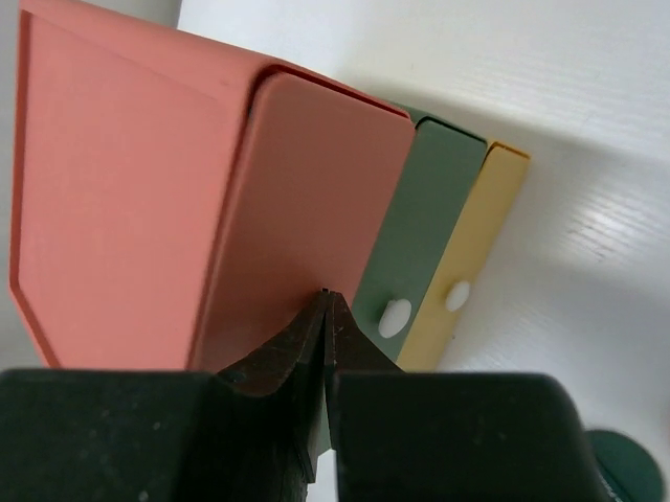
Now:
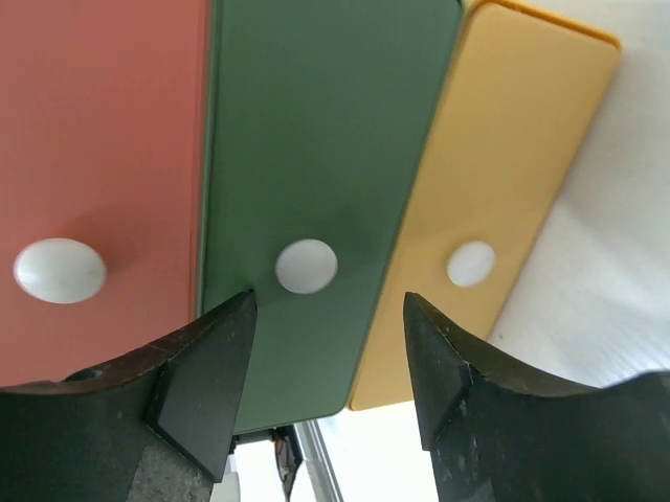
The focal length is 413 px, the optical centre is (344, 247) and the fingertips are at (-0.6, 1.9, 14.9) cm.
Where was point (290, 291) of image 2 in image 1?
[380, 338]
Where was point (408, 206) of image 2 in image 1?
[440, 265]
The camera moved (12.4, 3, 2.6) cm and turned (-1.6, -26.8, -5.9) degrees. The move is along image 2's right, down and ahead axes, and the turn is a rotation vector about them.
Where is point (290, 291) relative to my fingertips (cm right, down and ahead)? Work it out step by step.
Match in image 1: (380, 338)
Lens distortion: small
Corrected for the turn = (380, 338) rotated by (1.6, 26.8, 5.9) degrees = (587, 355)
Shift in x = 587 - 290 = 297 px
Pixels from centre = 587 - 344 = 243 px
Depth = (focal length * move right - pixels from centre * move ahead) / shift = (413 * 12.4 - 243 * 2.6) / 297 = (5121.2 - 631.8) / 297 = 4489.4 / 297 = 15.1 cm
Right of the camera = (x - centre x) * depth / focal length = (290 - 344) * 15.1 / 413 = -2.0 cm
Down from the camera = (y - centre y) * depth / focal length = (291 - 247) * 15.1 / 413 = 1.6 cm
From the fingertips = (right, down, depth) - fingertips = (-2.0, 1.6, 15.1) - (-0.6, 1.9, 14.9) = (-1.4, -0.3, 0.2) cm
If I closed now, would that point be between the fingertips? yes
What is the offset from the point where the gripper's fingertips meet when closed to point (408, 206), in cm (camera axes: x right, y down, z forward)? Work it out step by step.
Match in image 1: (440, 265)
Lens distortion: small
Corrected for the turn = (440, 265) rotated by (1.6, 26.8, 5.9) degrees = (686, 281)
Shift in x = 686 - 408 = 278 px
Pixels from centre = 686 - 344 = 342 px
Depth = (focal length * move right - pixels from centre * move ahead) / shift = (413 * 12.4 - 342 * 2.6) / 278 = (5121.2 - 889.2) / 278 = 4232 / 278 = 15.2 cm
Right of the camera = (x - centre x) * depth / focal length = (408 - 344) * 15.2 / 413 = 2.4 cm
Down from the camera = (y - centre y) * depth / focal length = (206 - 247) * 15.2 / 413 = -1.5 cm
From the fingertips = (right, down, depth) - fingertips = (2.4, -1.5, 15.2) - (-0.6, 1.9, 14.9) = (3.0, -3.4, 0.3) cm
If I closed now, would that point be between the fingertips? no
